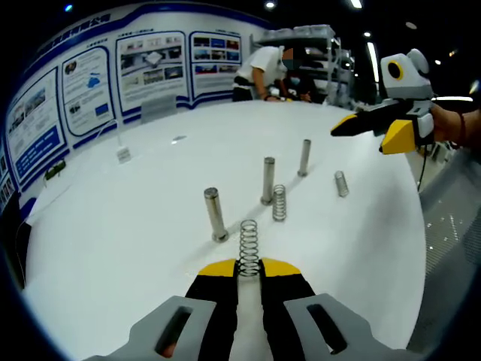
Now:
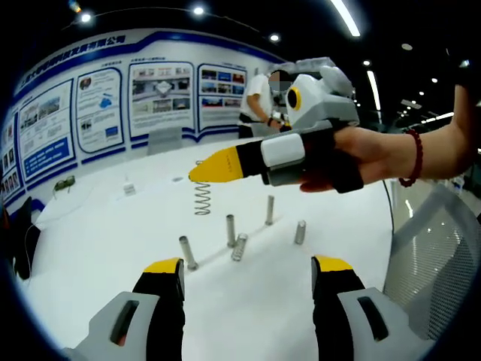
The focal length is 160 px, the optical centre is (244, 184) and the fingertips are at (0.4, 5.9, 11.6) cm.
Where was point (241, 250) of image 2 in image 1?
[282, 207]
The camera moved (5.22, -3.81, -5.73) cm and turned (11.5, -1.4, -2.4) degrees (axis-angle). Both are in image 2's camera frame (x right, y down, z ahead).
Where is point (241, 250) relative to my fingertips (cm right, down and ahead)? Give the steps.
In image 1: (282, 207)
Lens distortion: small
Corrected for the turn = (282, 207) rotated by (-11.5, 1.4, 2.4) degrees = (287, 243)
Disparity in x = 287 − 241 = 46 px
Pixels from centre = 287 − 244 = 43 px
Depth = (focal length × move right − pixels from centre × move ahead) / disparity = (160 × 5.22 − 43 × (-5.73)) / 46 = (835.2 − (-246.39)) / 46 = 1081.59 / 46 = 23.5 cm
Right of the camera ≈ -0.6 cm
Down from the camera ≈ 10.4 cm
From the fingertips = (right, down, depth) − fingertips = (-0.6, 10.4, 23.5) − (0.4, 5.9, 11.6) = (-1.0, 4.5, 11.9) cm
Between the fingers? no
